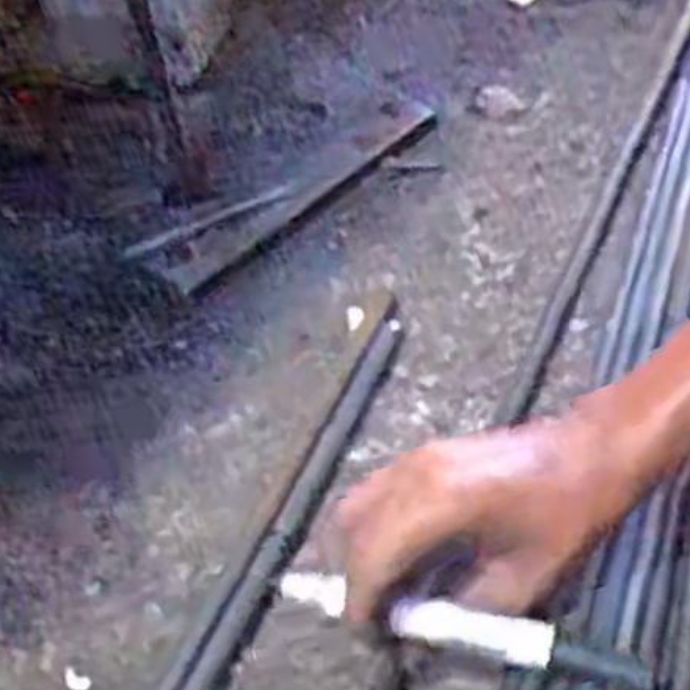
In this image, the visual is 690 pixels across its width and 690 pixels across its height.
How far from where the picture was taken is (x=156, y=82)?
29.44 inches

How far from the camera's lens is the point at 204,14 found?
763mm

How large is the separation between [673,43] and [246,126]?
0.944 ft

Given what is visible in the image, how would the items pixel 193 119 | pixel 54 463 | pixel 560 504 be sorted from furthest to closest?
1. pixel 193 119
2. pixel 54 463
3. pixel 560 504

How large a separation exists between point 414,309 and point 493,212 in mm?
95

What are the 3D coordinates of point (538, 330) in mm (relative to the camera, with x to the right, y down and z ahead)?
(105, -8, 634)

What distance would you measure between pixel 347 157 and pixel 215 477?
0.794 feet

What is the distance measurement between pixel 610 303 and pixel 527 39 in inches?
10.70

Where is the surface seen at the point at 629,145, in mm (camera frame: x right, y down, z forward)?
(177, -124, 731)

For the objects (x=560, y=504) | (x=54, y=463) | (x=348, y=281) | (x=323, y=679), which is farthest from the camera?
(x=348, y=281)

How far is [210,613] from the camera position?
532 mm

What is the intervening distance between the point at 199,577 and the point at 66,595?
0.200 ft

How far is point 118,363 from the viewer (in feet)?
2.10

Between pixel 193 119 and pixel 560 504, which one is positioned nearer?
pixel 560 504

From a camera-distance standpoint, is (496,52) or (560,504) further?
(496,52)

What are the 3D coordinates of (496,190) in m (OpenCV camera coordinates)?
(0.093, -0.093, 0.725)

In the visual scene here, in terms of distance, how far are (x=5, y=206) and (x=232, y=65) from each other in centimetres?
18.6

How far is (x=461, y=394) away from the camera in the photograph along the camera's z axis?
24.31 inches

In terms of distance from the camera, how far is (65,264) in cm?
67.7

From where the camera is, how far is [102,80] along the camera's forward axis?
736 millimetres

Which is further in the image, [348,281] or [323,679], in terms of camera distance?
[348,281]

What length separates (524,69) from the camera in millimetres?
807

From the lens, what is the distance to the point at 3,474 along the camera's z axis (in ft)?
1.97
